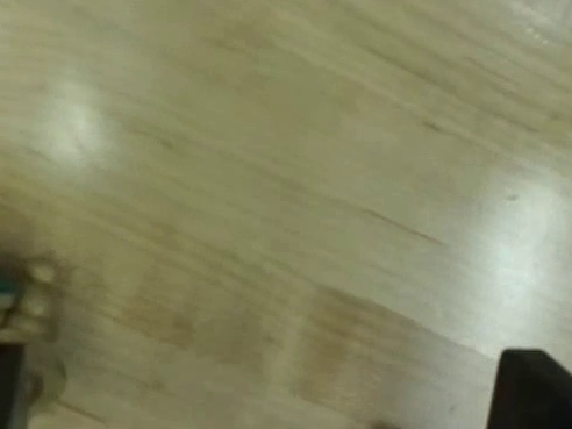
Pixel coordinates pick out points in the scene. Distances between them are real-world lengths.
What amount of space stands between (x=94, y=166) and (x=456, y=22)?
0.091 m

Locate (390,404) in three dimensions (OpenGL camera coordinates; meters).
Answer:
(0.024, -0.045, -0.206)

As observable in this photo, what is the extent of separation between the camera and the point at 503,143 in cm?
21.7

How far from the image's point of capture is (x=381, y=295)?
205mm

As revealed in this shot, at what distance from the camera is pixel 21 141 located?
17.3 centimetres

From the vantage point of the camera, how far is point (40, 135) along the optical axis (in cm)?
17.5

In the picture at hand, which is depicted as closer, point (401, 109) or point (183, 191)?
point (183, 191)

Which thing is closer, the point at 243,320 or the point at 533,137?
the point at 243,320

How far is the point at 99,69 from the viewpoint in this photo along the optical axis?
0.590 feet

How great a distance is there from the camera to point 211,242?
0.189m

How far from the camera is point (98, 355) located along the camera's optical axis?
0.179 m

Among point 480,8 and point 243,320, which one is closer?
point 243,320

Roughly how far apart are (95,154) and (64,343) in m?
0.041

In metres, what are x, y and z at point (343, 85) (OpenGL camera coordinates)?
(0.012, 0.029, -0.201)

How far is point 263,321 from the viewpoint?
19.4 cm

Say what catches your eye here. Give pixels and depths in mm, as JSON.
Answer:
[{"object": "table", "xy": [174, 118], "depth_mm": 186}]

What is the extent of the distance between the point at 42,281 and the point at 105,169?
1.22 inches

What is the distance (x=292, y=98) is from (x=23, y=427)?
0.320 feet
